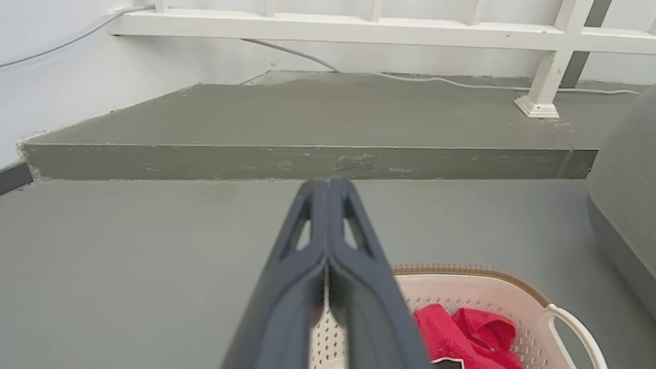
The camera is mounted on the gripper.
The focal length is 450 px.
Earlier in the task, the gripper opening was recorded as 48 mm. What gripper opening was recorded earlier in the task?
48 mm
Find the depth of the basket at <545, 366>. I need it in millimeters.
~498 millimetres
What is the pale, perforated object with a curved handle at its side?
It is a basket.
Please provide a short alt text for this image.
Robot gripper near a pale basket containing red fabric on a grey floor.
What depth would a depth sensor at the camera report for pixel <596, 167>, in millimeters?
~718 millimetres
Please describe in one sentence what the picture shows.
A dark gripper is positioned above a grey floor beside a pale perforated basket holding red fabric, with a raised grey ledge and a white railing behind.
